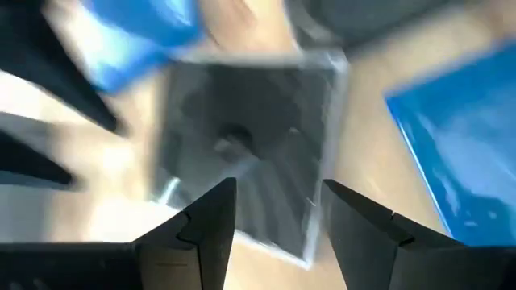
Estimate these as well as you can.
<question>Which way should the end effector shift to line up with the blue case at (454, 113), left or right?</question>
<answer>Right.</answer>
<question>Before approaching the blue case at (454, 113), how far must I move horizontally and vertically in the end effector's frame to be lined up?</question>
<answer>Right: 8.5 centimeters, then up: 2.8 centimeters.</answer>
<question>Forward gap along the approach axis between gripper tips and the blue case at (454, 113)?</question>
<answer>2.8 centimeters.</answer>
